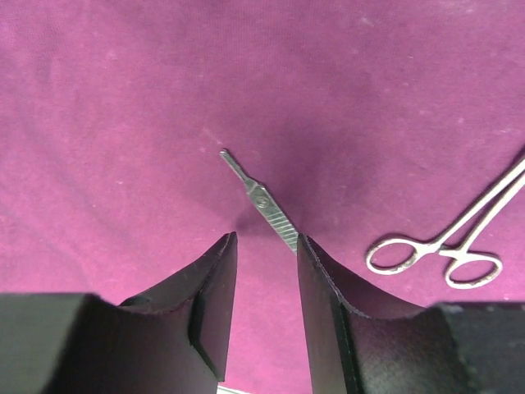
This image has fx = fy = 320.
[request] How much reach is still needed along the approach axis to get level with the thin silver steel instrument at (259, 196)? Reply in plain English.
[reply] 0.009m more.
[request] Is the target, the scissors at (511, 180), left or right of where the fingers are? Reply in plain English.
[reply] Looks like right.
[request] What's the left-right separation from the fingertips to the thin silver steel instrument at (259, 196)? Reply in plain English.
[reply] About 0.003m to the left, I think.
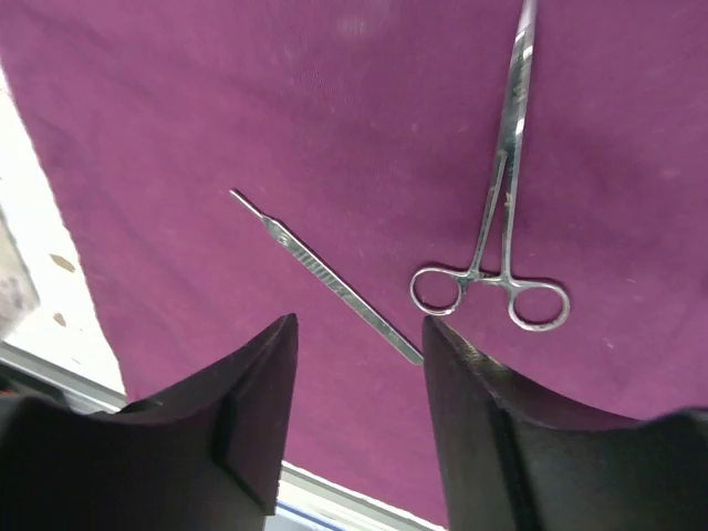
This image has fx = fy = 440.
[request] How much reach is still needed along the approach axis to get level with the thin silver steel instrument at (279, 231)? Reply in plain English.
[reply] 0.055m more.
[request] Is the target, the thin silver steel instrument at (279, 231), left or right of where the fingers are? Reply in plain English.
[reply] Looks like left.
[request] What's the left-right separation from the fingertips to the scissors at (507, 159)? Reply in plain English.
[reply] About 0.048m to the right, I think.
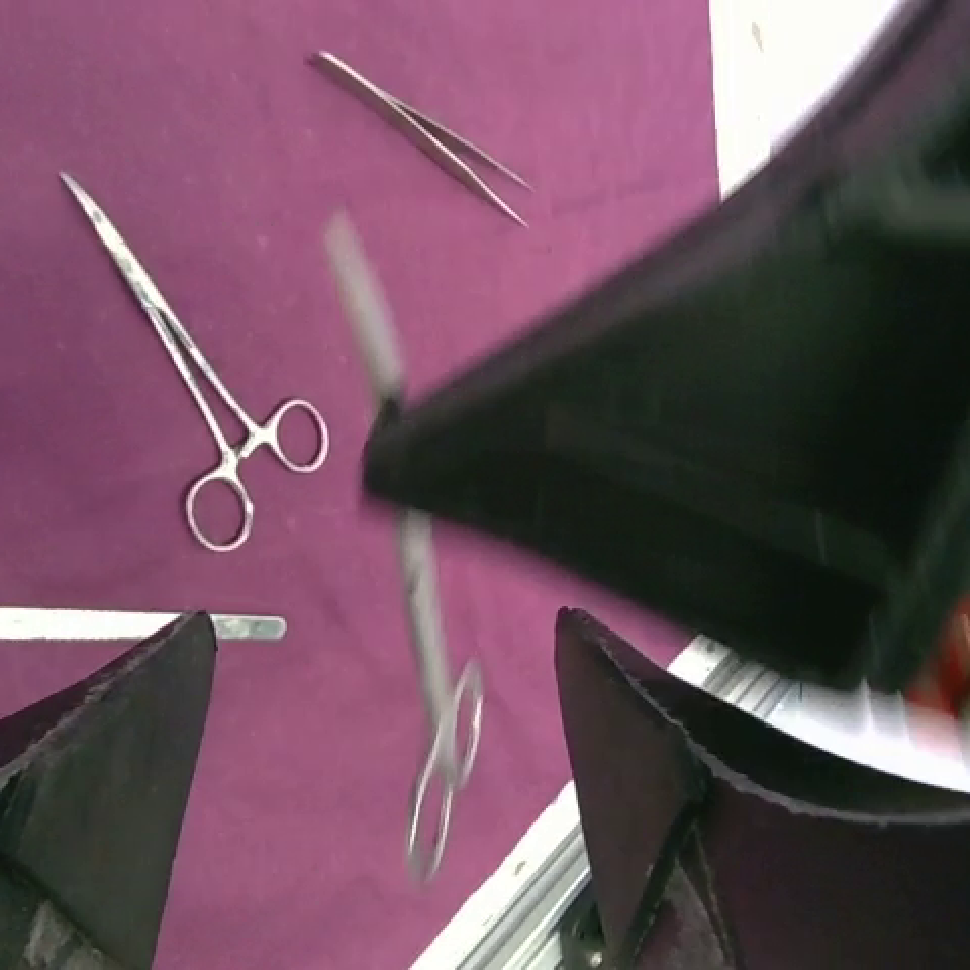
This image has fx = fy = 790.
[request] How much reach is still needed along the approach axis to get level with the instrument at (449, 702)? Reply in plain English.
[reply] 0.092m more.
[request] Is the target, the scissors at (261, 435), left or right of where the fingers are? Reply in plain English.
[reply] Looks like left.
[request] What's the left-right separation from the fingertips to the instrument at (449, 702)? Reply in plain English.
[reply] About 0.018m to the right, I think.
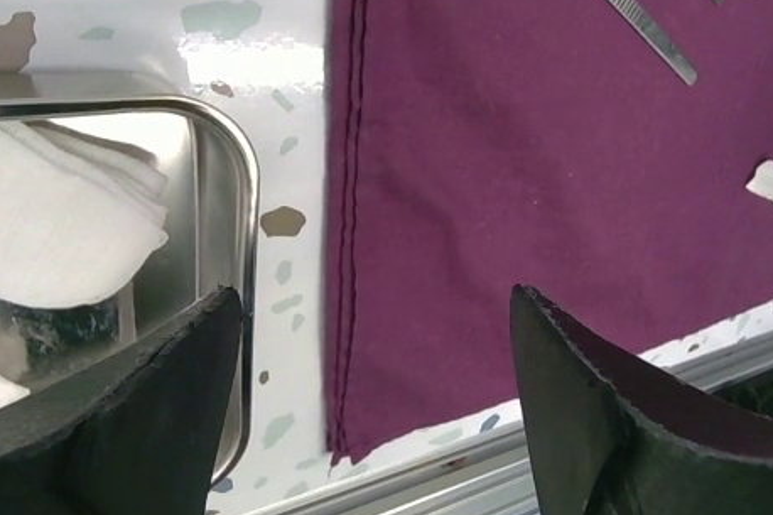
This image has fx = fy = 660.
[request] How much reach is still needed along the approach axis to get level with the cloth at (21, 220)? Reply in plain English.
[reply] 0.042m more.
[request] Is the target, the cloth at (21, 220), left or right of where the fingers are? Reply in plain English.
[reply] Looks like left.
